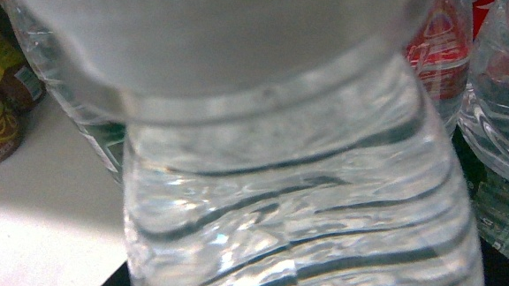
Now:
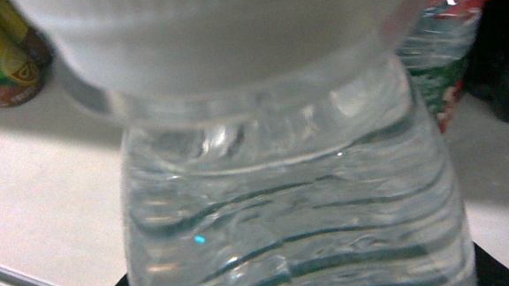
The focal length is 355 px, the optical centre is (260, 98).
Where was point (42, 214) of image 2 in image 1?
out of view
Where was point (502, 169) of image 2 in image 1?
out of view
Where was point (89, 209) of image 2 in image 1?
out of view
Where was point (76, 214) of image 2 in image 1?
out of view
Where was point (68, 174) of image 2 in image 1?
[57, 266]
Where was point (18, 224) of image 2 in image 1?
out of view
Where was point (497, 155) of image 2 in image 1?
out of view
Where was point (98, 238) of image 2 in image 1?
out of view
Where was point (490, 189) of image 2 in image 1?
out of view
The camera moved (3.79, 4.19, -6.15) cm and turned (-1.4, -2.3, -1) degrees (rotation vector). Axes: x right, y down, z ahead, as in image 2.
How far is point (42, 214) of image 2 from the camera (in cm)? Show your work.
Same point in image 1: out of view, so can't triangulate
Depth ≈ 29.1 cm
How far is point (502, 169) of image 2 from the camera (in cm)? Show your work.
Same point in image 1: out of view, so can't triangulate
Depth ≈ 24.0 cm
